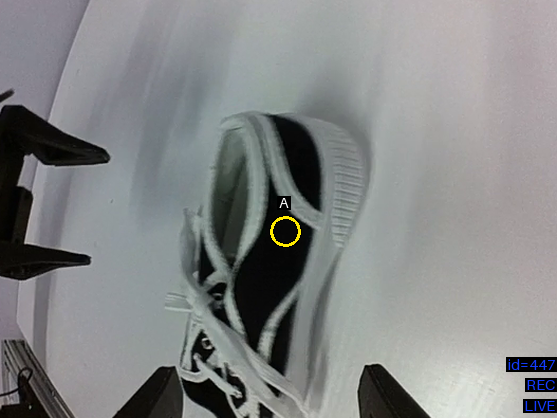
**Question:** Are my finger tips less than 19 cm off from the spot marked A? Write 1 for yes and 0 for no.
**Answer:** 1

